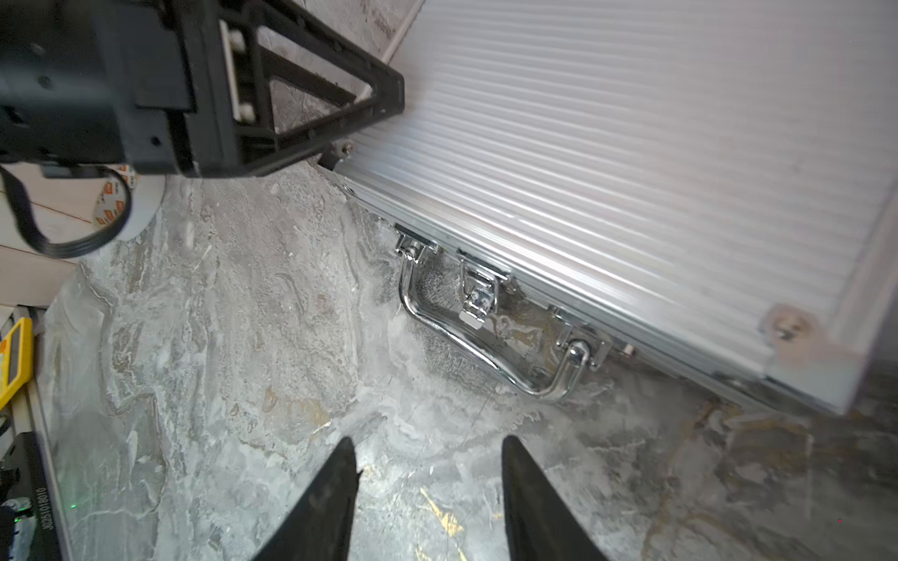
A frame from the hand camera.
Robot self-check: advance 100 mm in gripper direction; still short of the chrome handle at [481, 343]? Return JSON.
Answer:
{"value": false}
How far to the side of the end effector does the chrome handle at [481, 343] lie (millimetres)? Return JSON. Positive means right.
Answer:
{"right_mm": 26}
